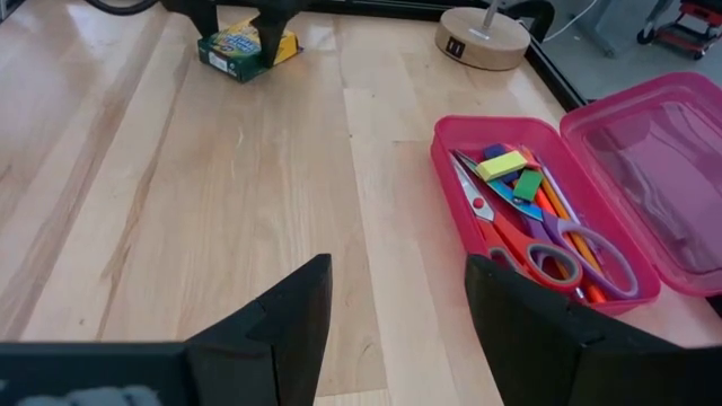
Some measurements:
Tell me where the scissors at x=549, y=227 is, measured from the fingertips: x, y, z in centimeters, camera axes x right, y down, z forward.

15.8, 0.0, 21.7

